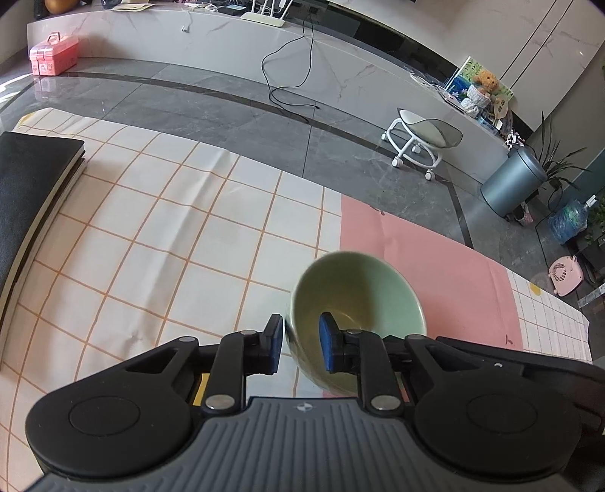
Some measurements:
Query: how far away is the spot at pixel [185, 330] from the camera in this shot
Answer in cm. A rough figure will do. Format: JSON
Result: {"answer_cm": 17}
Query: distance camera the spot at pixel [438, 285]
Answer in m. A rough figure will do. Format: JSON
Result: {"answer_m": 0.28}
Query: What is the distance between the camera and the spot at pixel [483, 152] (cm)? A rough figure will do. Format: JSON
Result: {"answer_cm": 128}
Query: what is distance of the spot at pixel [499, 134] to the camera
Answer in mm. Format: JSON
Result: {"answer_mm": 1249}
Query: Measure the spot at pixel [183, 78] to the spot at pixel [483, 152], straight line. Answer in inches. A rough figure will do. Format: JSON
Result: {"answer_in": 63}
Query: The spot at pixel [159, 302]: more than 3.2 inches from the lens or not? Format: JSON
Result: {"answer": true}
